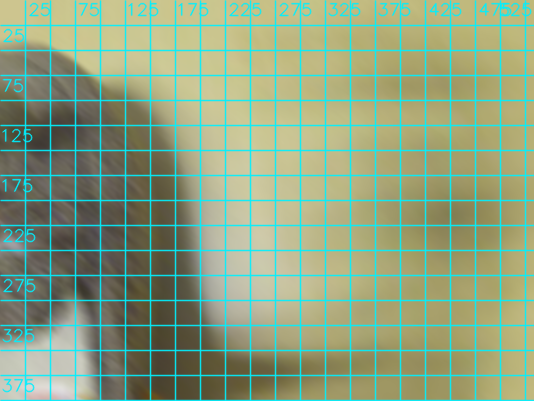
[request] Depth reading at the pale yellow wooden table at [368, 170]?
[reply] 23.1 cm
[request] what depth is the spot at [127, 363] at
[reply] 11.8 cm
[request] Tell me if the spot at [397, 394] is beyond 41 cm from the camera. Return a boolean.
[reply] false
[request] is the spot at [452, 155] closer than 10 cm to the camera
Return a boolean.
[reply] false
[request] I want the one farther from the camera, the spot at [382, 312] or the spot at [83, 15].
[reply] the spot at [83, 15]
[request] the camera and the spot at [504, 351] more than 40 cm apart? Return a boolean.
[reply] false
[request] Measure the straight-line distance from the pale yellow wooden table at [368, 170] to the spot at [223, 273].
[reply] 9.5 cm
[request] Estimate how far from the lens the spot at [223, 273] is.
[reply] 21.5 cm
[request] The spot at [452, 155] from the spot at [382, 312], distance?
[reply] 10.3 cm
